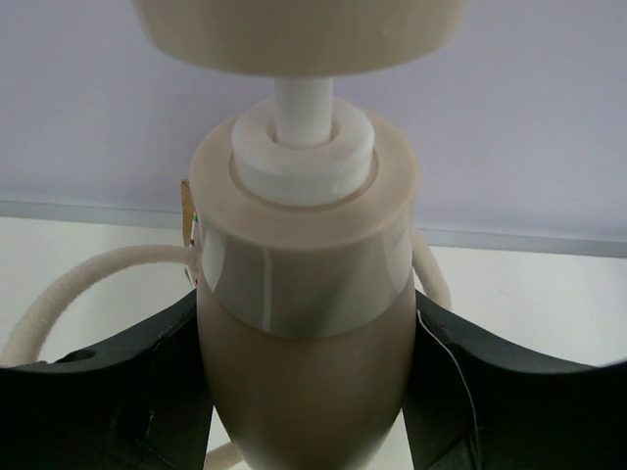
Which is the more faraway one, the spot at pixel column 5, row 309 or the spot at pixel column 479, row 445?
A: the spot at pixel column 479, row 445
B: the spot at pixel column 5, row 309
B: the spot at pixel column 5, row 309
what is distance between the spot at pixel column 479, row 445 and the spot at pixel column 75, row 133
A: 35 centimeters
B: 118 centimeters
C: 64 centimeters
A: 35 centimeters
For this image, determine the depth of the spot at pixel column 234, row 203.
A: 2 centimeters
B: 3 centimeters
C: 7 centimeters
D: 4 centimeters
C: 7 centimeters
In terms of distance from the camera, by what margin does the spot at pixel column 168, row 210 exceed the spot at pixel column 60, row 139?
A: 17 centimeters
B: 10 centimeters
B: 10 centimeters
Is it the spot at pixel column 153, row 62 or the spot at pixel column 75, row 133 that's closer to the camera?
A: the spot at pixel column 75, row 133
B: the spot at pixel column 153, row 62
B: the spot at pixel column 153, row 62
